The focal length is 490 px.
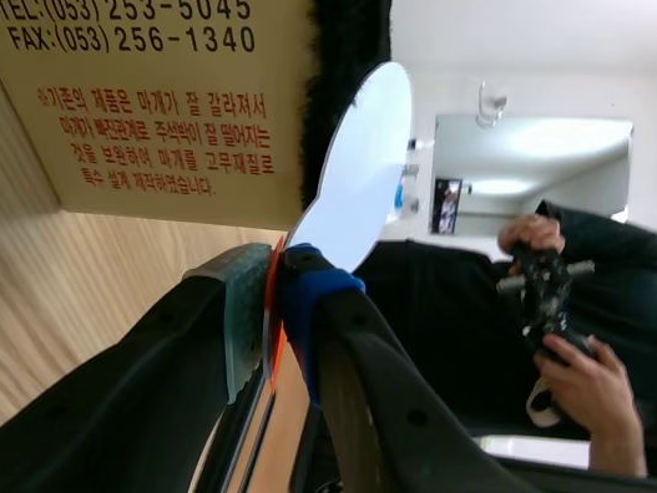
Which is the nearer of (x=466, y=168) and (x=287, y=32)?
(x=287, y=32)

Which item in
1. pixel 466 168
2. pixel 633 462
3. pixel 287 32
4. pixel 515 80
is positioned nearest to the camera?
pixel 287 32

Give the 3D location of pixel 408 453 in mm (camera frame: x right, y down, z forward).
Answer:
(10, 25, 59)

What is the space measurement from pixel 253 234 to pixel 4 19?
0.261 m

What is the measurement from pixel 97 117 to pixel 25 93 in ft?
0.079

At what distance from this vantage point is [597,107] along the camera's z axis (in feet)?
7.005

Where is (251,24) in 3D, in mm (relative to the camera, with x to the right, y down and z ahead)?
(-18, -53, 116)

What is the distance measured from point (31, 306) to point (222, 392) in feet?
0.359

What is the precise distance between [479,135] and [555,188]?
656 mm

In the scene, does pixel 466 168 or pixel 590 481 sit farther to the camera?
pixel 466 168

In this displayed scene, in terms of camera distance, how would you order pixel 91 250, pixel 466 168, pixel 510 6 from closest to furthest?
pixel 91 250 < pixel 510 6 < pixel 466 168

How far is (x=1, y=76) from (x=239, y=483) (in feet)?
1.131

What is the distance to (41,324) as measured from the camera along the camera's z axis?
173 millimetres

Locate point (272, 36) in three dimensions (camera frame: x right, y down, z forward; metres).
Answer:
(-0.013, -0.050, 0.117)

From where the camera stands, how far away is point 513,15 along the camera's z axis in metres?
1.760

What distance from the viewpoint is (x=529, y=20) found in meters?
1.774

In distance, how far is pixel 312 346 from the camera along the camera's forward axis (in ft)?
0.323

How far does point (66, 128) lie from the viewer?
0.152m

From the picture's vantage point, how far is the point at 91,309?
0.199 m

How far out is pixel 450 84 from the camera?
91.15 inches

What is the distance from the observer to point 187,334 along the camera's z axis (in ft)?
0.259

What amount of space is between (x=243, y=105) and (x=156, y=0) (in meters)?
0.032

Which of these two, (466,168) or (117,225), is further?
(466,168)
